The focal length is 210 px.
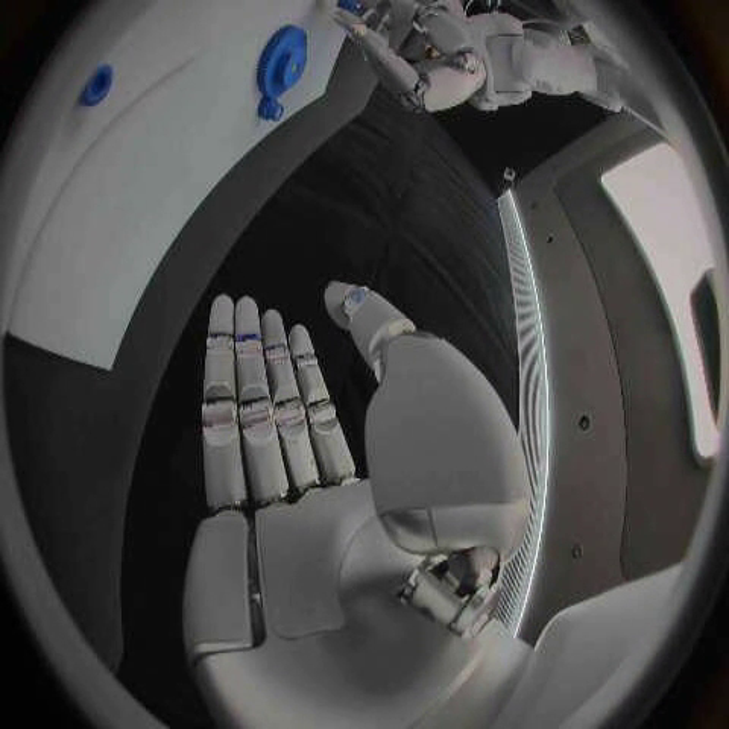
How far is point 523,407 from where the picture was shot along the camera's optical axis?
50.21 inches

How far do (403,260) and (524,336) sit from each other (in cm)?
144.6

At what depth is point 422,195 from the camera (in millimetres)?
1179

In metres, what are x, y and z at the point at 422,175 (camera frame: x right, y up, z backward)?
(0.494, 1.146, -1.260)

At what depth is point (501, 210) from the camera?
2242mm

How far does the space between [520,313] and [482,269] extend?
2.214 ft

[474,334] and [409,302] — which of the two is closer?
[409,302]

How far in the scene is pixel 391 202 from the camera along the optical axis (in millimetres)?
987

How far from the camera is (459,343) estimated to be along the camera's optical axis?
102.1cm

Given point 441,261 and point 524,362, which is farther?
point 524,362

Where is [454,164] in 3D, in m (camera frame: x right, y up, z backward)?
(1.083, 1.781, -1.723)

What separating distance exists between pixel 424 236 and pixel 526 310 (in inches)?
53.62

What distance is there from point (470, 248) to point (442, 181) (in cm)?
56.0

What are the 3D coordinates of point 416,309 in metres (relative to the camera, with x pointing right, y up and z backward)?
(0.275, 0.203, -0.918)

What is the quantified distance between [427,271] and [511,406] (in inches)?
39.76

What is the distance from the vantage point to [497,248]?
5.727 ft

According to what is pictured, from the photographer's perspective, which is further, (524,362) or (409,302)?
(524,362)

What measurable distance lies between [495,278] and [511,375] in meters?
0.711

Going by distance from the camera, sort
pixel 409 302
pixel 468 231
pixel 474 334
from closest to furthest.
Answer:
pixel 409 302 → pixel 474 334 → pixel 468 231

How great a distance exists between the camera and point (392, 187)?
102.5 centimetres

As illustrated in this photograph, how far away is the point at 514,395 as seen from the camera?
1.296 meters

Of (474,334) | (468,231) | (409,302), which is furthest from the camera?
(468,231)

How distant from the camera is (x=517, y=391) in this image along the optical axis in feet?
4.399
